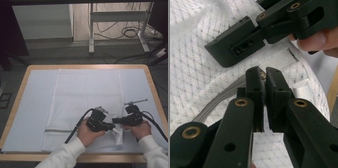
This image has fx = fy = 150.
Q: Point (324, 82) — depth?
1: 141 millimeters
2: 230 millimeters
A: 2: 230 millimeters
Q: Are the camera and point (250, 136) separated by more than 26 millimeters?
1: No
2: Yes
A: 2: Yes
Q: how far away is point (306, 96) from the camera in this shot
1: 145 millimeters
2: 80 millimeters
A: 1: 145 millimeters
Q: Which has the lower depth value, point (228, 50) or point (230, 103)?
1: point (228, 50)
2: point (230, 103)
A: 2: point (230, 103)
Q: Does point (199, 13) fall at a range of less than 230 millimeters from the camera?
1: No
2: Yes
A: 2: Yes
